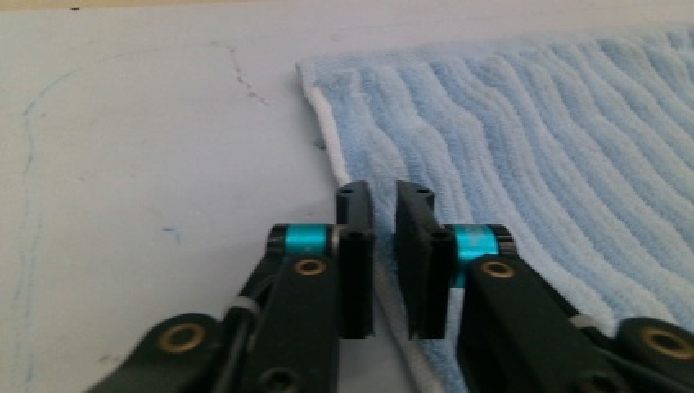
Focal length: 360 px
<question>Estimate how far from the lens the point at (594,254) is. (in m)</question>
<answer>Looks like 0.109m.</answer>
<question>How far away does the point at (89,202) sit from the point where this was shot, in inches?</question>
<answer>I'd say 4.1in.</answer>
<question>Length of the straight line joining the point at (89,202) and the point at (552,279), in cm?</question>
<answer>About 13.7cm apart.</answer>
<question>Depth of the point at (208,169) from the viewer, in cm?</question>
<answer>I'd say 11.8cm.</answer>
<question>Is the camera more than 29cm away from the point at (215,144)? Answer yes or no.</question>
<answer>no</answer>
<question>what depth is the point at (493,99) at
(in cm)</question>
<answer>Looks like 15.6cm.</answer>
